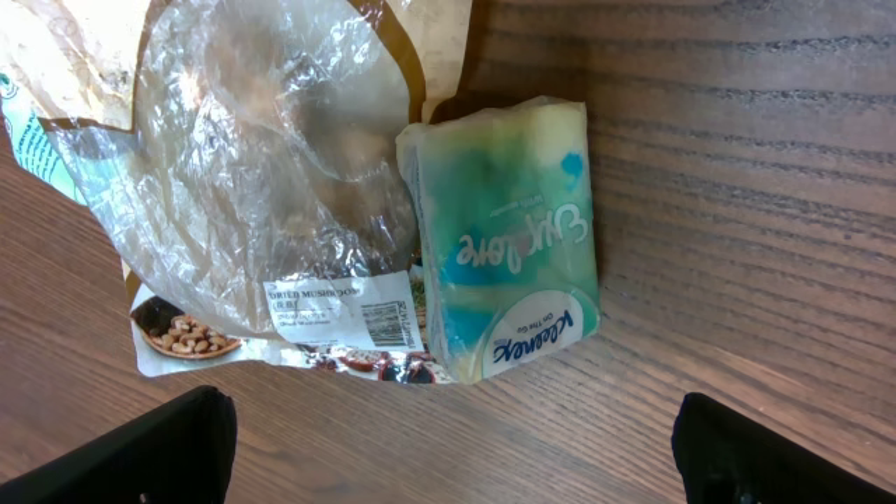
estimated width of the tissue pack	5.1 cm
